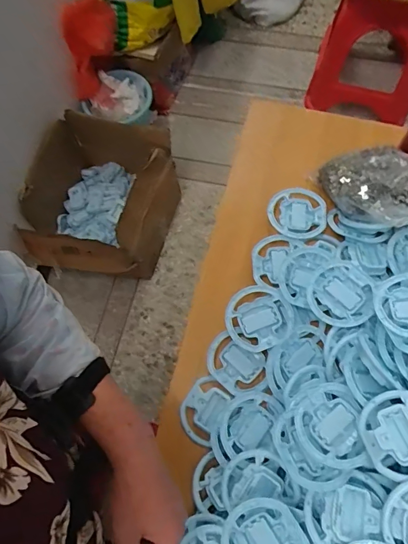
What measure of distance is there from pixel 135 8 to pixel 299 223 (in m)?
1.340

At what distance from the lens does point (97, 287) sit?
5.434 feet

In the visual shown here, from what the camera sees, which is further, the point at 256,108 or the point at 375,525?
the point at 256,108

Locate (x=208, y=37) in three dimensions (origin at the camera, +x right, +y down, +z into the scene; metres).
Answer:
(0.023, -1.199, 2.142)

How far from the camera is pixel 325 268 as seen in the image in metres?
0.684

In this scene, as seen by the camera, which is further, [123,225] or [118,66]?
[118,66]

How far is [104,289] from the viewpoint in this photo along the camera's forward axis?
165.1 centimetres

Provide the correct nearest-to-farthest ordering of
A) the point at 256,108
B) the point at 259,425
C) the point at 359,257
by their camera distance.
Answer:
1. the point at 259,425
2. the point at 359,257
3. the point at 256,108

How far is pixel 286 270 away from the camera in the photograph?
0.698m

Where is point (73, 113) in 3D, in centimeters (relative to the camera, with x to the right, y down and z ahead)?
(-47.8, -58.0, 153.6)

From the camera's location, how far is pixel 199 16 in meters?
1.867

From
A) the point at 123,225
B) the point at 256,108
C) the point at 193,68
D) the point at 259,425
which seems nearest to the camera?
the point at 259,425

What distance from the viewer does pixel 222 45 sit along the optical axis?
2244mm

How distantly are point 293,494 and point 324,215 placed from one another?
17.61 inches

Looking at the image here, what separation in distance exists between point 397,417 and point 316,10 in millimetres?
2321

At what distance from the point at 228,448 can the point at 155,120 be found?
1.774 metres

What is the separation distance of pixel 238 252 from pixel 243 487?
0.497 m

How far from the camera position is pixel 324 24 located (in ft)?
7.257

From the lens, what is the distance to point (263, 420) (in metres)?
0.627

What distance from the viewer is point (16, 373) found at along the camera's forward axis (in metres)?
0.433

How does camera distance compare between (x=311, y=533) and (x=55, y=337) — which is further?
(x=311, y=533)

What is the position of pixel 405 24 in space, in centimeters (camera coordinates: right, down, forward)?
(71.9, -88.4, 149.6)

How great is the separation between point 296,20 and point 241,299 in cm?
217.1
